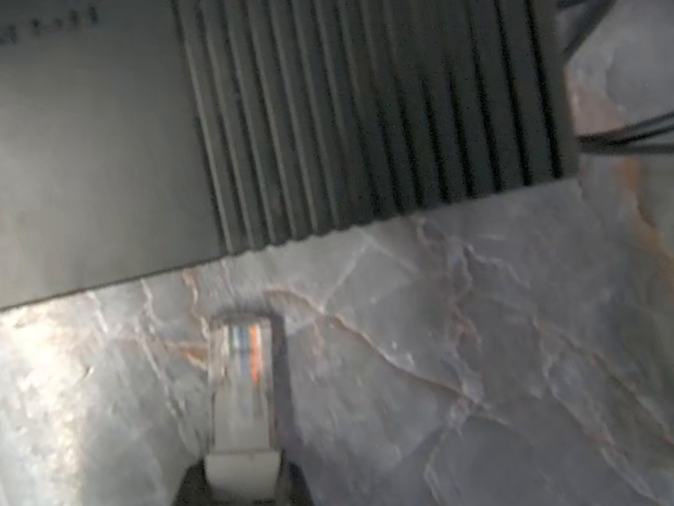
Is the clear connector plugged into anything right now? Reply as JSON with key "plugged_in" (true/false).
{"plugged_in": false}
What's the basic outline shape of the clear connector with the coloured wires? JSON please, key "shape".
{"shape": "rectangular"}
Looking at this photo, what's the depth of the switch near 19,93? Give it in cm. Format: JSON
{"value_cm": 5.8}
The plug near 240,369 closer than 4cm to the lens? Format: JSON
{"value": false}
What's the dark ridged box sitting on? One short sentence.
The dark ridged box is on a grey marbled surface.
